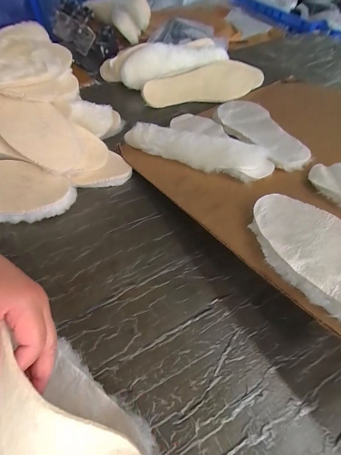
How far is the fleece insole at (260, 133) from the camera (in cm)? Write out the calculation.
Endpoints: (223, 103), (308, 163)
Real span ≈ 19.9 cm
Span in pixels = sqrt((308 - 223)^2 + (163 - 103)^2) = 104 px
Focal length ≈ 250 px
Depth = focal length * real span / span in pixels = 250 * 19.9 / 104 = 47.8 cm
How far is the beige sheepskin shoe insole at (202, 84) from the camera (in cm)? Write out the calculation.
Endpoints: (145, 102), (262, 71)
Real span ≈ 30.5 cm
Span in pixels = sqrt((262 - 145)^2 + (102 - 71)^2) = 121 px
Depth = focal length * real span / span in pixels = 250 * 30.5 / 121 = 63.0 cm
